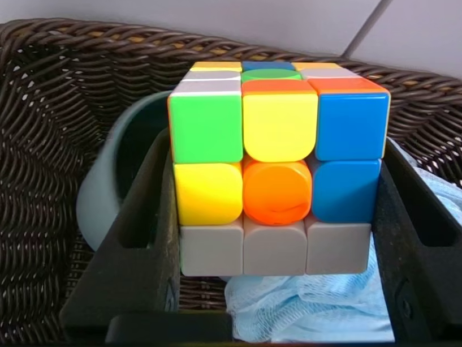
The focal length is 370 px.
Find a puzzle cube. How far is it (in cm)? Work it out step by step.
Position in the image: (279, 99)
Opposite edges: (242, 121), (316, 121)
Apparent size = 316 - 242 = 74 px
Actual size: about 1.8 cm
Distance = focal length * actual size / apparent size = 370 * 1.8 / 74 = 9.0 cm
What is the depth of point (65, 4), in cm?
18.2
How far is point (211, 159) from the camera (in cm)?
9.4
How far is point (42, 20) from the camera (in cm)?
18.1
